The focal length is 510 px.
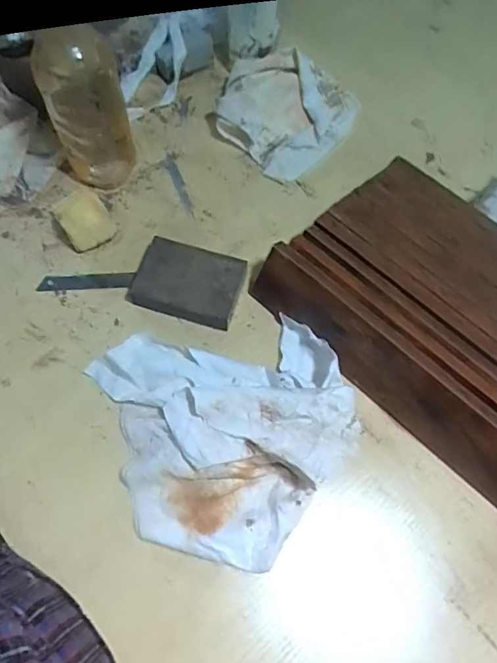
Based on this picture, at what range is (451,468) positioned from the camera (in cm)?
46.3

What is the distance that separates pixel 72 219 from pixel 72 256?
0.128ft

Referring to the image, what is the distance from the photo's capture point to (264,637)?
395mm

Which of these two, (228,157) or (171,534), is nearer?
(171,534)

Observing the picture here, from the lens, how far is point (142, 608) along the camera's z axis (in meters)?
0.399

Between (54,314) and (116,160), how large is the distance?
6.70 inches

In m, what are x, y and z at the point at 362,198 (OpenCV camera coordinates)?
(0.109, -0.127, 0.490)

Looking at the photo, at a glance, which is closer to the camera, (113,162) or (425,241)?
(425,241)

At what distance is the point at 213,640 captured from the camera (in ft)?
1.293

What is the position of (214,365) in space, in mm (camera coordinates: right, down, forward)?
(-31, 31, 464)

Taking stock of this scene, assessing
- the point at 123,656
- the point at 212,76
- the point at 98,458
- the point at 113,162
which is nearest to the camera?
the point at 123,656

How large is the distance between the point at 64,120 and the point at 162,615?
44.3 centimetres

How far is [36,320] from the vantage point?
19.41 inches

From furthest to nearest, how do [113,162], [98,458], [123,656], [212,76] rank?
[212,76], [113,162], [98,458], [123,656]

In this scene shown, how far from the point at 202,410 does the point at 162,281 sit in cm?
14.0

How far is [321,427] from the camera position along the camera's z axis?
0.418 metres

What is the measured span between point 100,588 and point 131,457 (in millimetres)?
102

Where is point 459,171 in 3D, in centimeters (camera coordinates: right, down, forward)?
(24.8, -18.8, 60.3)

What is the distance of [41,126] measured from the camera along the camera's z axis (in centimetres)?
56.2

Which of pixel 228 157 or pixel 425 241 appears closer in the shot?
pixel 425 241

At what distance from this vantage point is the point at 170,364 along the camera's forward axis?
18.33 inches

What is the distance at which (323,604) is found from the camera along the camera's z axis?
15.94 inches

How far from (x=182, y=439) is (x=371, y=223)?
0.261 m
